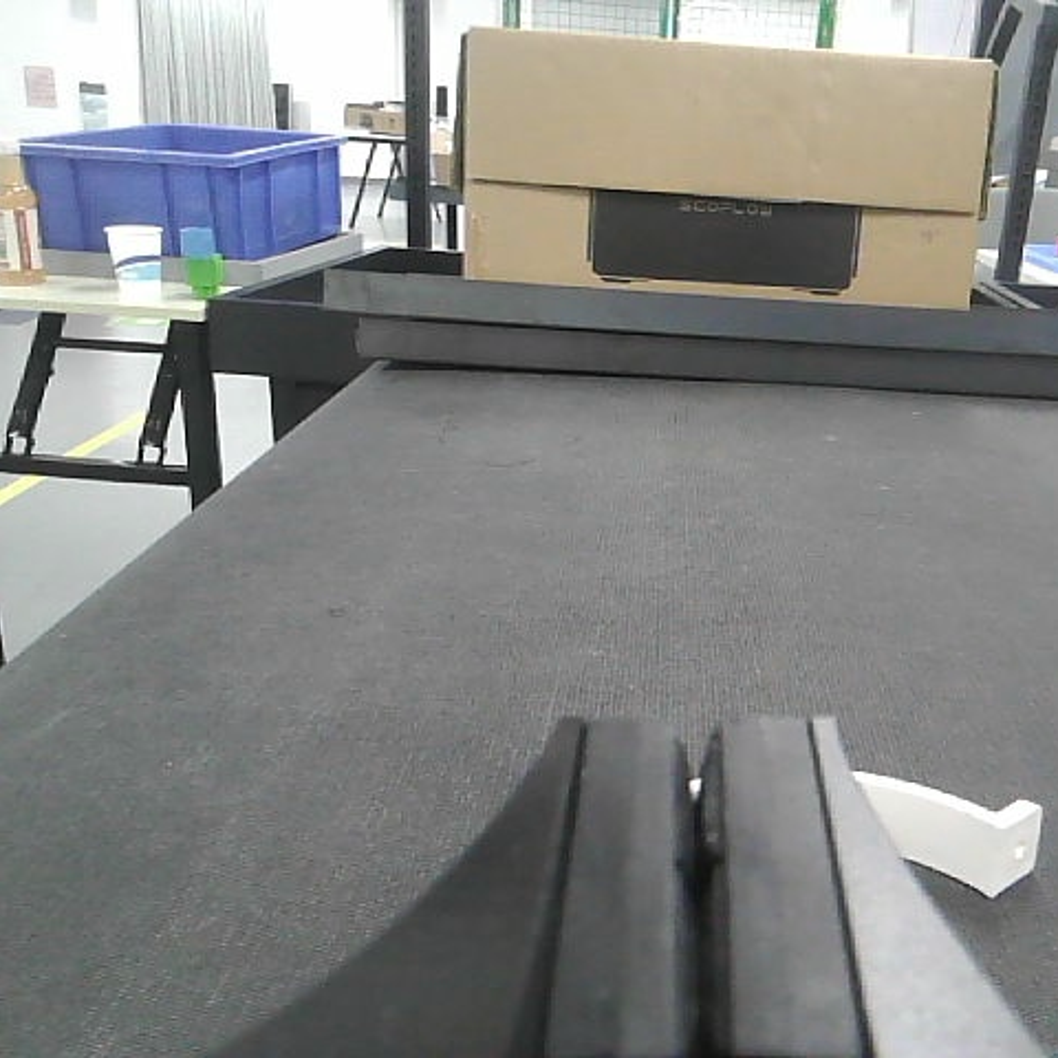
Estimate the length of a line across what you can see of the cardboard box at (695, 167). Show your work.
Real span ≈ 45.7 cm
Edge pixels: (462, 153), (983, 185)
Apparent span = √((983 − 462)² + (185 − 153)²) = 522 px
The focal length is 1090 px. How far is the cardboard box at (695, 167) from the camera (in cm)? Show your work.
Distance = focal length × real span ÷ apparent span = 1090 × 45.7 ÷ 522 = 95.4 cm
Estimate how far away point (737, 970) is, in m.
0.076
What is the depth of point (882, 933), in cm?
7.9
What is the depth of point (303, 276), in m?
1.518
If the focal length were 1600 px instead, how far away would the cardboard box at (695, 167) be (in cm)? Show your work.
Distance = focal length × real span ÷ apparent span = 1600 × 45.7 ÷ 522 = 140.1 cm
